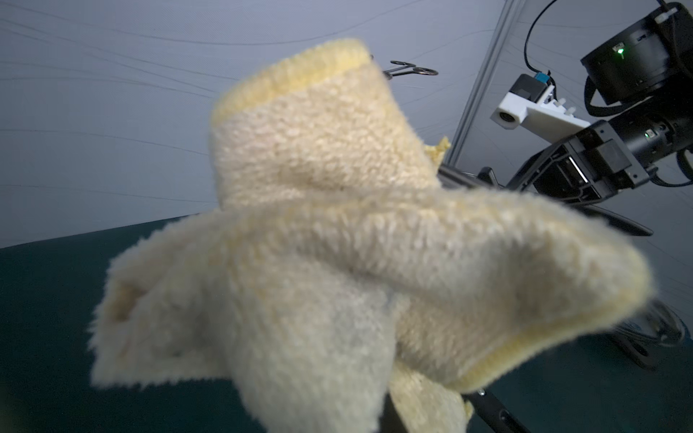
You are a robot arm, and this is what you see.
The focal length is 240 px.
Of the spot at pixel (66, 389) and the spot at pixel (92, 143), is the latter farther from the camera? Answer yes or no.
yes
How much distance separates the camera from the spot at pixel (406, 350)? (in m) A rough figure will do.
0.07 m
Camera distance of the spot at pixel (306, 127)? (in m) A rough figure will do.
0.06 m
How far does the spot at pixel (363, 27) sit from the spot at pixel (66, 389)? (in m) A rough figure will do.
0.73 m
Tell me the distance from the camera to the spot at pixel (363, 27). (in m) A rough figure will do.
0.52 m
